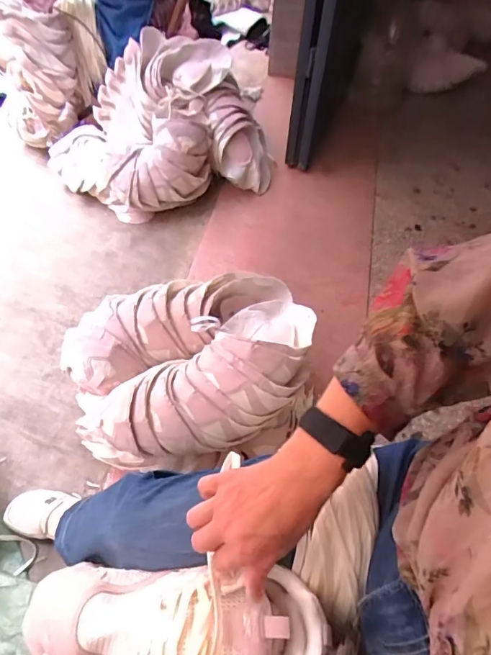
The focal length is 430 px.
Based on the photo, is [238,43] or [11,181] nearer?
[11,181]

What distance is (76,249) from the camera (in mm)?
1313

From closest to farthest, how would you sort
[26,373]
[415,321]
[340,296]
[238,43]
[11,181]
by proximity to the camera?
[415,321]
[26,373]
[340,296]
[11,181]
[238,43]

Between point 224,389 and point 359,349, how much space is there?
1.261 ft

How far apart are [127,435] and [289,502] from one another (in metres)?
0.430

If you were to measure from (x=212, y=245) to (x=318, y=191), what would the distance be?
424 millimetres

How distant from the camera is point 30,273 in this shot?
1.283m

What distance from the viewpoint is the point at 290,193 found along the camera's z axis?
4.791 feet

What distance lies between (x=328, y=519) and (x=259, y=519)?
0.102 m

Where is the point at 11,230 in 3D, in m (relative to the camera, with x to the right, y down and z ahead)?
(-0.772, -0.319, 1.413)

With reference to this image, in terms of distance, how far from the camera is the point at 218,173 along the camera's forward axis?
1.417 m

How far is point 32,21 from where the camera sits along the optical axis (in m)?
1.310

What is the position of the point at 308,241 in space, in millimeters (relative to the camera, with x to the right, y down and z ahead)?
(197, -269, 1343)

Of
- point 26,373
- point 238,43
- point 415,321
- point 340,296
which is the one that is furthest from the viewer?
point 238,43

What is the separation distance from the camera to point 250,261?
1282mm

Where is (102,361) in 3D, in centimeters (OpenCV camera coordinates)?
(-24.7, 5.9, 74.1)

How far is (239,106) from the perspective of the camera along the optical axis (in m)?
1.398

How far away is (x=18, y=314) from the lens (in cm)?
119.0

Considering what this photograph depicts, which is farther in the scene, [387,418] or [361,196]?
[361,196]

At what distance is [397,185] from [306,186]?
32.5cm

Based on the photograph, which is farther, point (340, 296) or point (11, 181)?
point (11, 181)

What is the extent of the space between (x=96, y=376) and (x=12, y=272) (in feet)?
2.502

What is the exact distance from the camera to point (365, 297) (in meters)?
1.189
